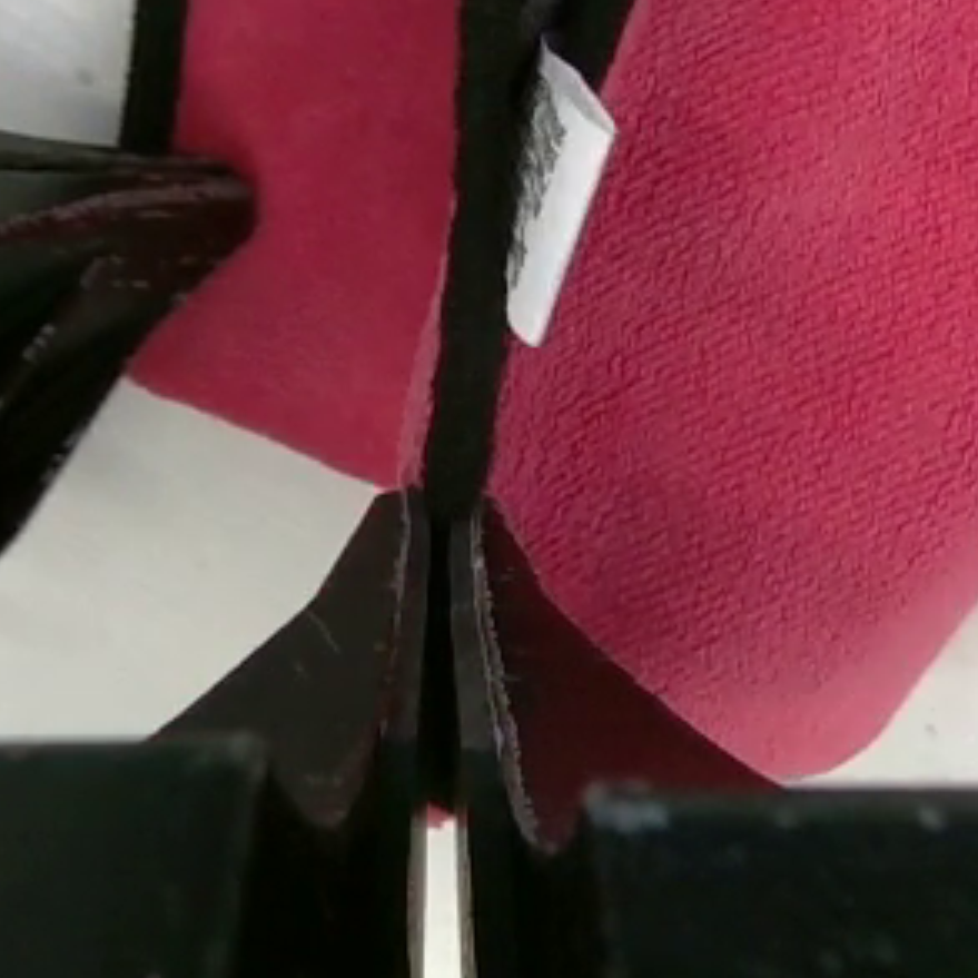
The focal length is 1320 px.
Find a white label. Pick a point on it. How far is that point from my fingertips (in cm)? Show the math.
Where the fingertips would meet: pixel (441, 526), depth: about 14.9 cm
White label: pixel (572, 128), depth: about 13.2 cm
Forward = object depth - fingertip depth = 13.2 - 14.9 = -1.7 cm
Right of the fingertips: about 1.3 cm
Down from the fingertips: about -4.2 cm
Straight-line distance = sqrt(forward^2 + right^2 + down^2) = sqrt((-1.7)^2 + 1.3^2 + (-4.2)^2) = 4.7 cm
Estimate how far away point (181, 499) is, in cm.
26.3
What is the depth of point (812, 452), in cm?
16.8
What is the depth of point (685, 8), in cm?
14.9
